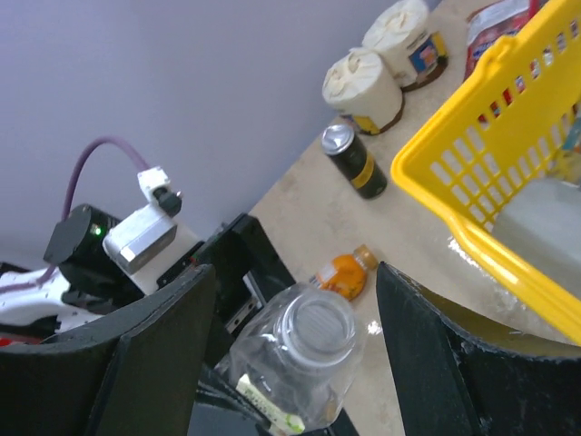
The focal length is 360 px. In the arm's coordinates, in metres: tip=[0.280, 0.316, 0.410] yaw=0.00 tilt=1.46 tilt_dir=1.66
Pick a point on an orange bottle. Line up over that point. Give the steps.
Orange bottle: pixel (343, 276)
Where the gripper would land: (492, 380)
Offset right in the image ~ -0.162 m
Offset up in the image ~ 0.156 m
Image right, in the arm's axes = (cos(yaw), sin(yaw)) = (cos(0.00), sin(0.00)) = (1.000, 0.000)
Image up, in the arm's axes = (-sin(yaw), cos(yaw)) = (0.000, 1.000)
Move = offset right * image right + offset up * image up = -0.162 * (1.000, 0.000) + 0.156 * (0.000, 1.000) = (-0.162, 0.156) m
Goal = tip + move = (0.280, 0.316) + (-0.162, 0.156) = (0.118, 0.472) m
Length of the move = sqrt((-0.162)**2 + 0.156**2) = 0.225 m
Lined up before the move (within 0.02 m)? 0.225 >= 0.02, so no
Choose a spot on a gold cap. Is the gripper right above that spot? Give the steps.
Gold cap: pixel (361, 252)
Where the gripper would land: (492, 380)
Offset right in the image ~ -0.133 m
Offset up in the image ~ 0.194 m
Image right, in the arm's axes = (cos(yaw), sin(yaw)) = (cos(0.00), sin(0.00)) = (1.000, 0.000)
Image up, in the arm's axes = (-sin(yaw), cos(yaw)) = (0.000, 1.000)
Move = offset right * image right + offset up * image up = -0.133 * (1.000, 0.000) + 0.194 * (0.000, 1.000) = (-0.133, 0.194) m
Goal = tip + move = (0.280, 0.316) + (-0.133, 0.194) = (0.147, 0.510) m
Length of the move = sqrt((-0.133)**2 + 0.194**2) = 0.235 m
Lined up (within 0.02 m)? 0.235 >= 0.02, so no
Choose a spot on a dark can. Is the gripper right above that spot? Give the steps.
Dark can: pixel (343, 147)
Where the gripper would land: (492, 380)
Offset right in the image ~ -0.093 m
Offset up in the image ~ 0.306 m
Image right, in the arm's axes = (cos(yaw), sin(yaw)) = (cos(0.00), sin(0.00)) = (1.000, 0.000)
Image up, in the arm's axes = (-sin(yaw), cos(yaw)) = (0.000, 1.000)
Move = offset right * image right + offset up * image up = -0.093 * (1.000, 0.000) + 0.306 * (0.000, 1.000) = (-0.093, 0.306) m
Goal = tip + move = (0.280, 0.316) + (-0.093, 0.306) = (0.187, 0.622) m
Length of the move = sqrt((-0.093)**2 + 0.306**2) = 0.320 m
Lined up (within 0.02 m)? 0.320 >= 0.02, so no
